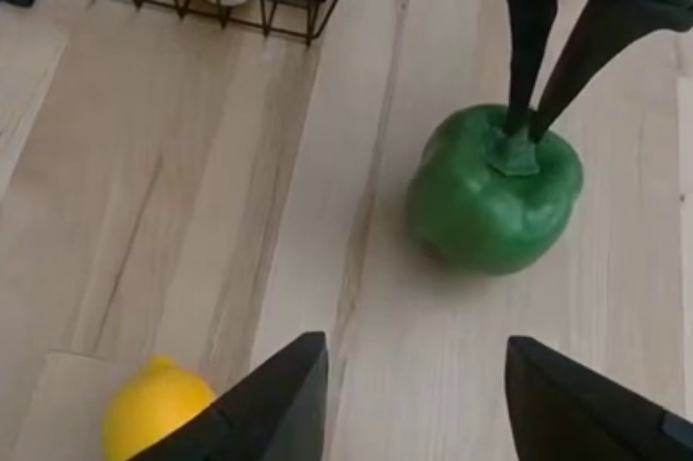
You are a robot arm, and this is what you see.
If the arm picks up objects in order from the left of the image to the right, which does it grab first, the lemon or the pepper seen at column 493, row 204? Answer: The lemon.
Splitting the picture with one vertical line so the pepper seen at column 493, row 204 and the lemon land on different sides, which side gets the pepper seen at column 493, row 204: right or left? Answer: Right.
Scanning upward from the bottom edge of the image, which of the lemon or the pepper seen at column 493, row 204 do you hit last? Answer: The pepper.
